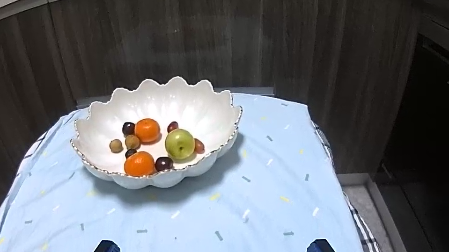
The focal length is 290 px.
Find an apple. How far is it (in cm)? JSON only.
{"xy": [179, 144], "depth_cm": 44.4}
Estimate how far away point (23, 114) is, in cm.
80.5
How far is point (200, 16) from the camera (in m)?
0.636
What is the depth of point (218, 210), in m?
0.394
